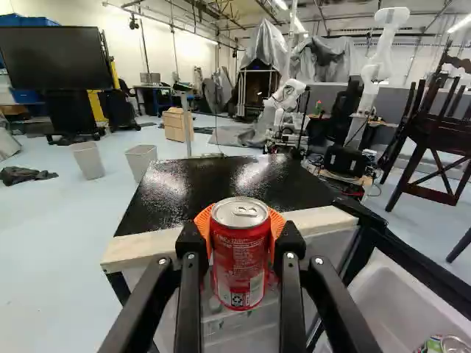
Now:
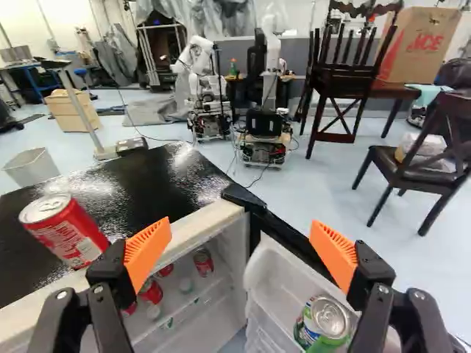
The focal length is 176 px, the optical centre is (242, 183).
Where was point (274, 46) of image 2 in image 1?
[371, 92]
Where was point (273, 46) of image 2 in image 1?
[370, 92]
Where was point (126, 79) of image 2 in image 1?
[219, 108]
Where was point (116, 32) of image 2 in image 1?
[222, 73]
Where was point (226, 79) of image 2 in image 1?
[309, 116]
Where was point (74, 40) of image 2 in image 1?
[190, 75]
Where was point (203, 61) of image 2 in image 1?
[292, 99]
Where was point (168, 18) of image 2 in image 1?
[266, 64]
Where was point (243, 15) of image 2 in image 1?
[337, 64]
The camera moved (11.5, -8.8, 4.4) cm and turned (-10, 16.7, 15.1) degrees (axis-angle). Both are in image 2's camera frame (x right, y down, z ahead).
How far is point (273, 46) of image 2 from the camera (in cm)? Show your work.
In image 1: (370, 92)
Lens distortion: small
Without the rotation = (370, 92) rotated by (10, -16.7, -15.1) degrees = (285, 41)
Parallax in x = 285 - 273 = 12 px
Pixels from centre = 285 - 242 = 43 px
Depth = (focal length · move right - pixels from centre · move ahead) / parallax = (176 · 11.5 - 43 · 4.4) / 12 = (2024 - 189.2) / 12 = 1834.8 / 12 = 152.9 cm
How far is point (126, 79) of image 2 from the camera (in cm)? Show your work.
In image 1: (219, 108)
Lens distortion: small
Without the rotation = (219, 108) rotated by (10, -16.7, -15.1) degrees = (130, 76)
Parallax in x = 130 - 126 = 4 px, too small to triangulate
Depth ≈ 670.8 cm
